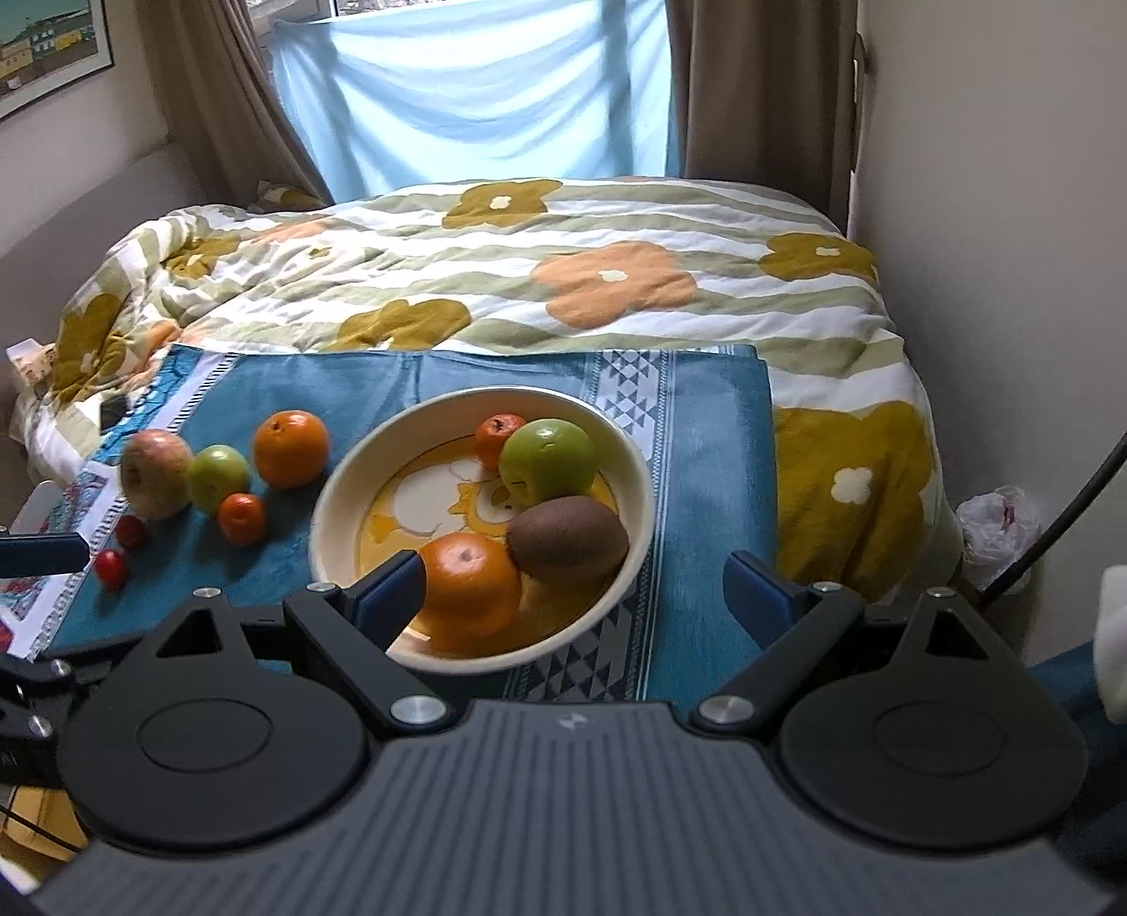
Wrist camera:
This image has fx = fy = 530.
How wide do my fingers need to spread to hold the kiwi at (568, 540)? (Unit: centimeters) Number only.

6

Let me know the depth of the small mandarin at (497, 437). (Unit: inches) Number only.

13

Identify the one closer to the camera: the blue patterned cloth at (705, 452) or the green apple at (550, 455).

green apple

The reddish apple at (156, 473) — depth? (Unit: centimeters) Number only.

31

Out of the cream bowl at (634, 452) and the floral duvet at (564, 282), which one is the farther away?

floral duvet

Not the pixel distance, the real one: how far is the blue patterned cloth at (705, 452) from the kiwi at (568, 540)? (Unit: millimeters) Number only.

130

